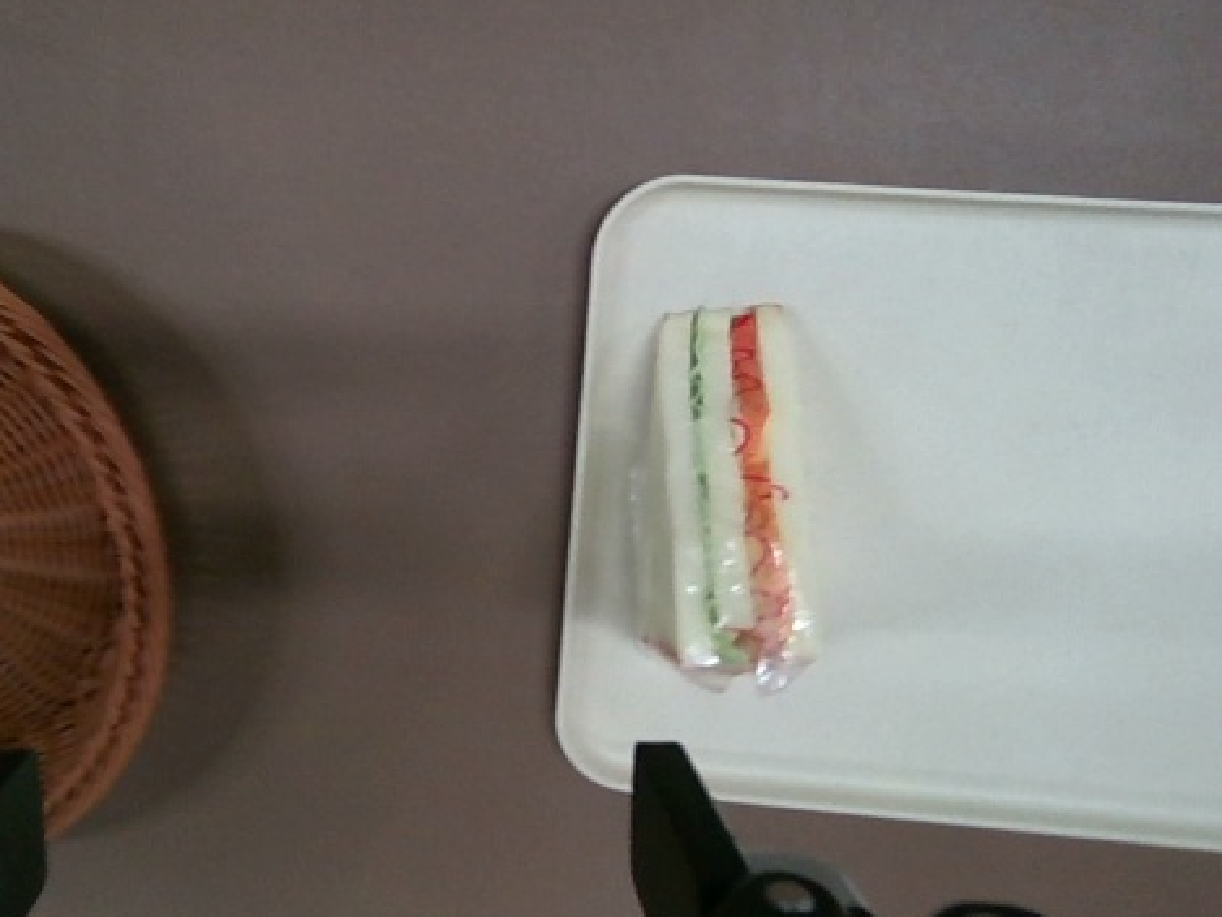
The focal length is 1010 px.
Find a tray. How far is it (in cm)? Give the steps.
Pixel: (1048, 384)
Opposite edges: (922, 819), (959, 193)
Apparent span = √((959 − 922)² + (819 − 193)²) = 627 px
Real span ≈ 27.2 cm
Distance from the camera = focal length × real span / apparent span = 1010 × 27.2 / 627 = 43.8 cm
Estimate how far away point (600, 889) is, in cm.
47.7
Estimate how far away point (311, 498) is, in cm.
45.1
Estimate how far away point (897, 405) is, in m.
0.41
